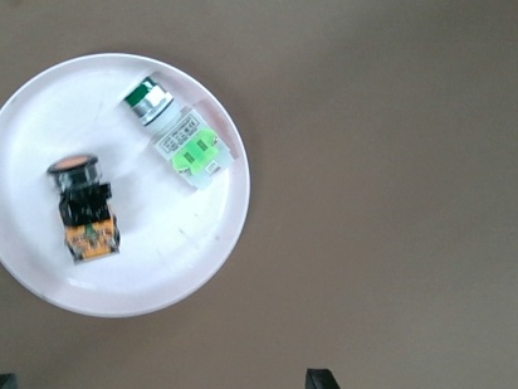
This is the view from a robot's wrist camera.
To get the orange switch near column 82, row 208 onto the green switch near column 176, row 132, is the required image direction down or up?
up

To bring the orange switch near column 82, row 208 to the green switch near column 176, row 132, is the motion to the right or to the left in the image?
right

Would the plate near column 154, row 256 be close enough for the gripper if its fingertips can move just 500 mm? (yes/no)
yes

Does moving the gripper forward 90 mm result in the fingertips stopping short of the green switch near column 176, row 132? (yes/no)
yes

